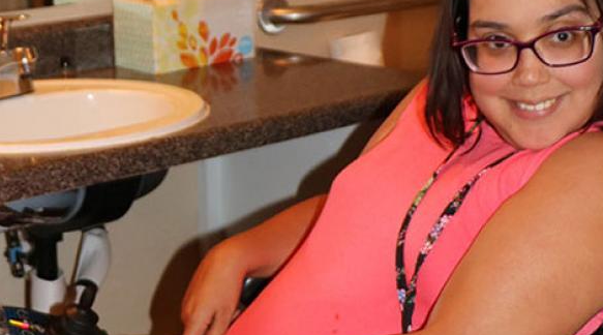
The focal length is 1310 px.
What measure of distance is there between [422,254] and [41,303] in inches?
40.6

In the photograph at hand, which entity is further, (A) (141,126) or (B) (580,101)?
(A) (141,126)

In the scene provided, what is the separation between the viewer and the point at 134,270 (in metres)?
2.73

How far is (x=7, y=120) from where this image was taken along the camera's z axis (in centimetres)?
219

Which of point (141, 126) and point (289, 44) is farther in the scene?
point (289, 44)

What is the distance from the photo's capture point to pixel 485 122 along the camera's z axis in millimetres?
1639

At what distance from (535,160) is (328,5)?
1381 millimetres

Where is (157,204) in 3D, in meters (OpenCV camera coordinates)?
(-0.30, 0.08, 2.74)

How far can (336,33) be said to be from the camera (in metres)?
2.86

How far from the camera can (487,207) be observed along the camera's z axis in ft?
4.87

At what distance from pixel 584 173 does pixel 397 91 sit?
0.96 metres

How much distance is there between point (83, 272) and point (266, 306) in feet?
2.75

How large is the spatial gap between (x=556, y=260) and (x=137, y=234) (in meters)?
1.50

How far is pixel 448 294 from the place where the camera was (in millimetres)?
1408

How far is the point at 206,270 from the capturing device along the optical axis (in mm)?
1823

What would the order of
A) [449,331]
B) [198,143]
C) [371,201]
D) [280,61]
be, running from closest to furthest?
[449,331] → [371,201] → [198,143] → [280,61]

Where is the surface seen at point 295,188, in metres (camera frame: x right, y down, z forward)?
(-0.01, 0.04, 2.64)

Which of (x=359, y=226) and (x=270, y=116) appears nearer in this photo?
(x=359, y=226)

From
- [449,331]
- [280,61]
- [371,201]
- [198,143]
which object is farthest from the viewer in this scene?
[280,61]

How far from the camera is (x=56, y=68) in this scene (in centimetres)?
243

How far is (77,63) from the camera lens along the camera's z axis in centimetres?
246

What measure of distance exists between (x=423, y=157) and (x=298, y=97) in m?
0.63

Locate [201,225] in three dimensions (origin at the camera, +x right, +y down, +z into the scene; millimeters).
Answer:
(-217, 127, 2826)
